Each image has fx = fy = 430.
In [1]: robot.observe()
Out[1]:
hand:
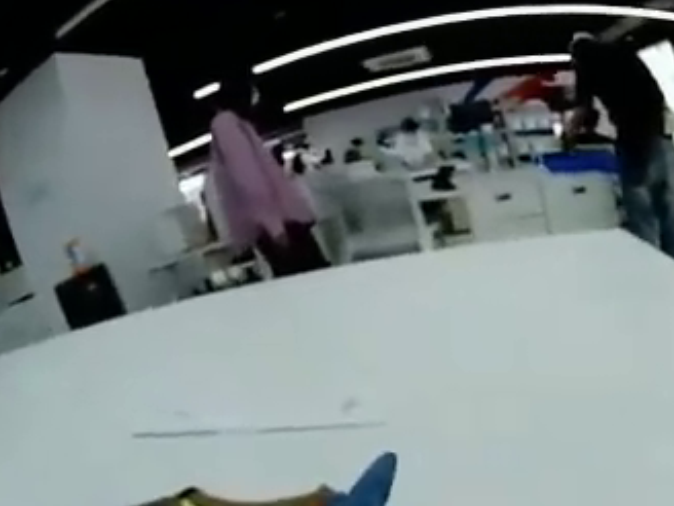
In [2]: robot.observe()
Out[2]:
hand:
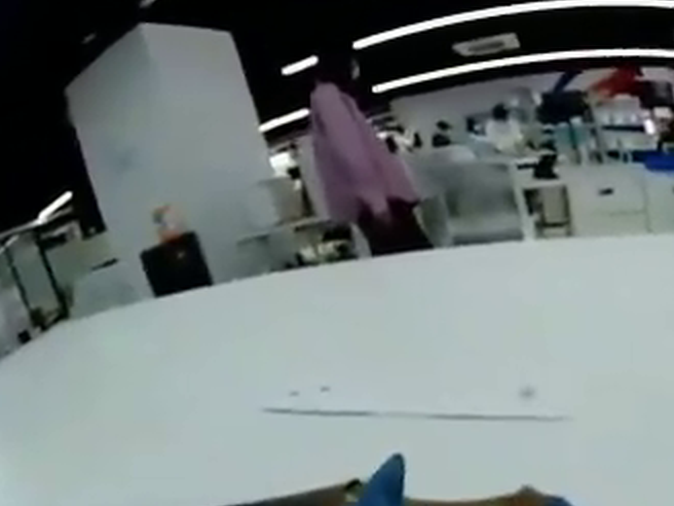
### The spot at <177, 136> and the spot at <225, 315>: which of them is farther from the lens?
spot at <177, 136>

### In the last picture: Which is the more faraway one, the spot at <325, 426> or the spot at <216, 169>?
spot at <216, 169>

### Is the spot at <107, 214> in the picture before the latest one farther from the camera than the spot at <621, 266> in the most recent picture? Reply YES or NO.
YES

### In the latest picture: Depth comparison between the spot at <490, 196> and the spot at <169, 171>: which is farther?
spot at <169, 171>

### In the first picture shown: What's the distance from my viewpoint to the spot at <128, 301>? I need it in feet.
8.7

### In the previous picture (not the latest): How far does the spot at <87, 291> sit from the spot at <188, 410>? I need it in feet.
7.7

